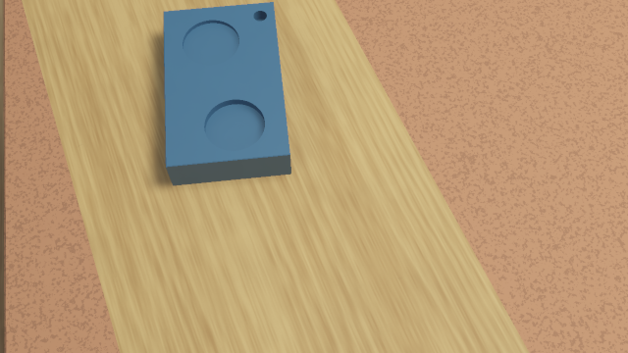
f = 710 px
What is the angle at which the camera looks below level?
62°.
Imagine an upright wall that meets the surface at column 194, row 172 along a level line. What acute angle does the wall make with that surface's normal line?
90°.
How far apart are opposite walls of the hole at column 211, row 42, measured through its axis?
4cm.
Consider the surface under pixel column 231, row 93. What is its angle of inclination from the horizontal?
0°.
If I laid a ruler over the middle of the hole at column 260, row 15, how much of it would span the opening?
1cm.
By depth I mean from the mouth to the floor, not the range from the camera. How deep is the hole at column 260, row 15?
1cm.
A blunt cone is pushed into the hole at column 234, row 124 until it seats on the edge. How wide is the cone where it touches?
4cm.
